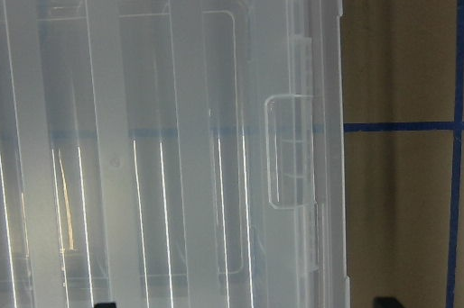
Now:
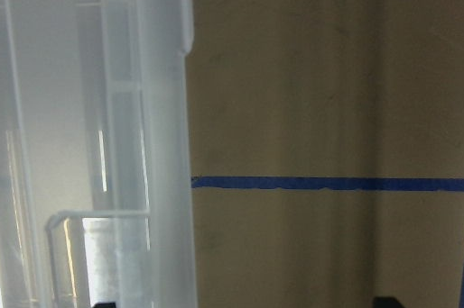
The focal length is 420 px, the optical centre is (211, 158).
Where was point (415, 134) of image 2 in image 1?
[416, 93]
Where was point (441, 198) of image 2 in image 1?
[434, 135]
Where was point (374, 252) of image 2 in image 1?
[393, 173]
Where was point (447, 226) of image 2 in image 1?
[439, 153]
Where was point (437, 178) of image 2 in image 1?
[431, 121]
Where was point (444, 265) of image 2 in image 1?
[439, 180]
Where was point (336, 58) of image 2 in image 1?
[364, 45]
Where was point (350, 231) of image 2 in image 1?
[377, 159]
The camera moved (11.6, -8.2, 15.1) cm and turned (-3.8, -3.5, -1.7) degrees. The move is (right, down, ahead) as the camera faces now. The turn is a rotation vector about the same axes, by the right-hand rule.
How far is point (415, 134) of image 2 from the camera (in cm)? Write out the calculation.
In image 1: (416, 93)
Lens distortion: small
With the camera's turn undone = (416, 93) rotated by (3.8, 3.5, 1.7) degrees = (454, 68)
Shift in y = 68 − 134 = -66 px
Pixels from centre = 68 − 158 = -90 px
Depth = (focal length × move down − pixels from centre × move ahead) ÷ shift = (420 × (-8.2) − (-90) × 15.1) ÷ (-66) = (-3444 − (-1359)) ÷ (-66) = -2085 ÷ (-66) = 31.6 cm
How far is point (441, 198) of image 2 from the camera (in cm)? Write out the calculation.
In image 1: (434, 135)
Lens distortion: small
With the camera's turn undone = (434, 135) rotated by (3.8, 3.5, 1.7) degrees = (470, 113)
Shift in y = 113 − 198 = -85 px
Pixels from centre = 113 − 158 = -45 px
Depth = (focal length × move down − pixels from centre × move ahead) ÷ shift = (420 × (-8.2) − (-45) × 15.1) ÷ (-85) = (-3444 − (-679.5)) ÷ (-85) = -2764.5 ÷ (-85) = 32.5 cm
